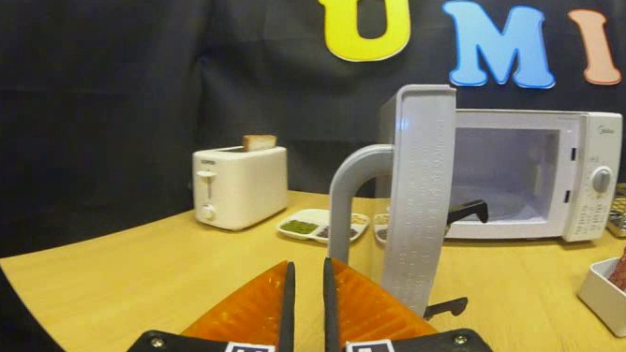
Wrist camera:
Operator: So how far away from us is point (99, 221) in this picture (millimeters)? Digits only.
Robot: 771
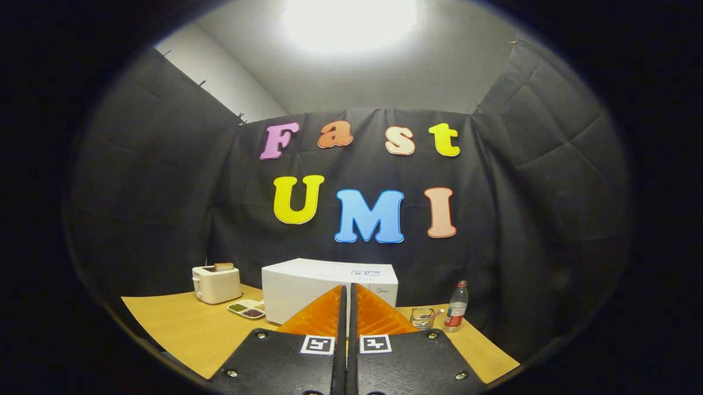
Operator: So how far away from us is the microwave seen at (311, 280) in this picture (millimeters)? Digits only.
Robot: 447
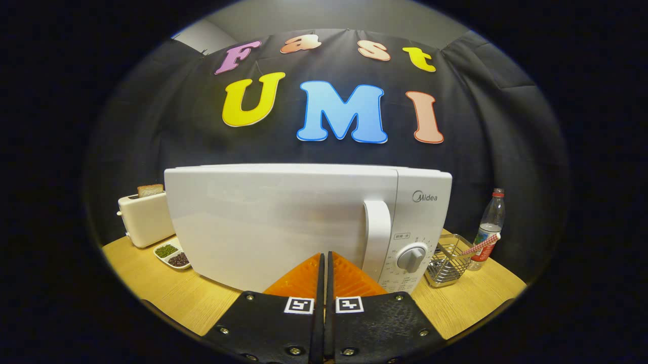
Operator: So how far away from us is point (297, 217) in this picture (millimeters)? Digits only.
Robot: 152
